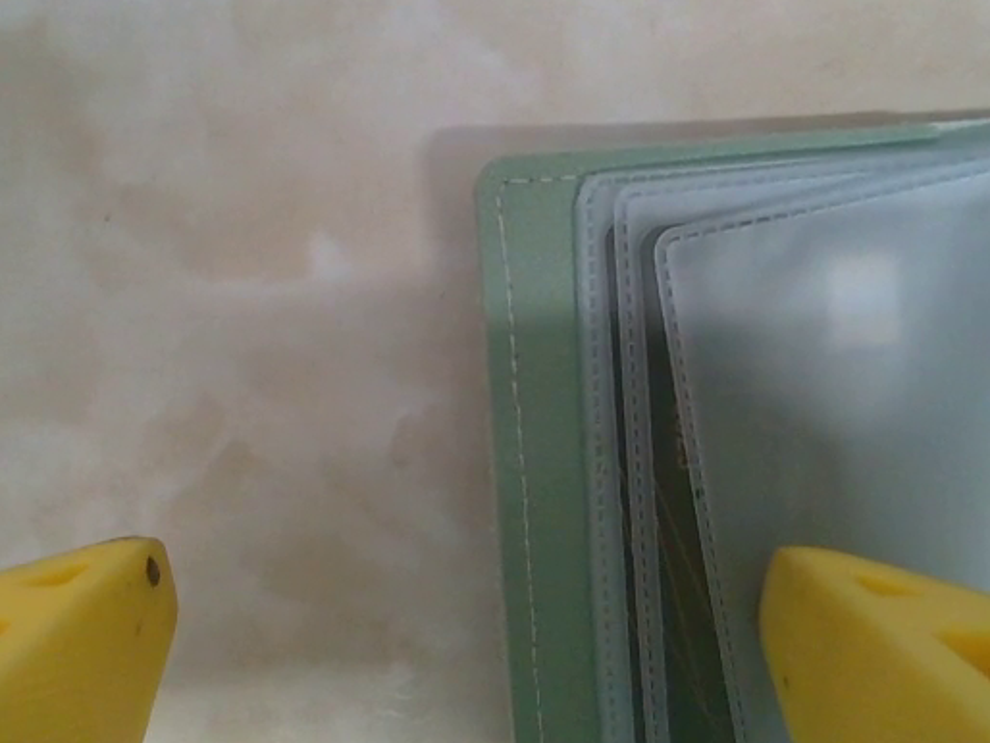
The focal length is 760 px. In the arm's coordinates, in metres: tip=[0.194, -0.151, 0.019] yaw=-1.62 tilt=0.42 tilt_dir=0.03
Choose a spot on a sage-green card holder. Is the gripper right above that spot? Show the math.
Sage-green card holder: pixel (634, 663)
Spot straight below the gripper: (470, 548)
Gap right in the picture ≈ 0.022 m
Gap up in the picture ≈ -0.014 m
Picture right, in the arm's axes = (cos(yaw), sin(yaw)) = (cos(-1.62), sin(-1.62)) = (-0.049, -0.999)
Picture up, in the arm's axes = (-sin(yaw), cos(yaw)) = (0.999, -0.049)
Move = gap right * picture right + gap up * picture up = 0.022 * (-0.049, -0.999) + (-0.014) * (0.999, -0.049) = (-0.015, -0.021) m
Goal = tip + move = (0.194, -0.151) + (-0.015, -0.021) = (0.179, -0.172) m
Distance to move = sqrt((-0.015)^2 + (-0.021)^2) = 0.026 m
Lined up (within 0.02 m)? 0.026 >= 0.02, so no
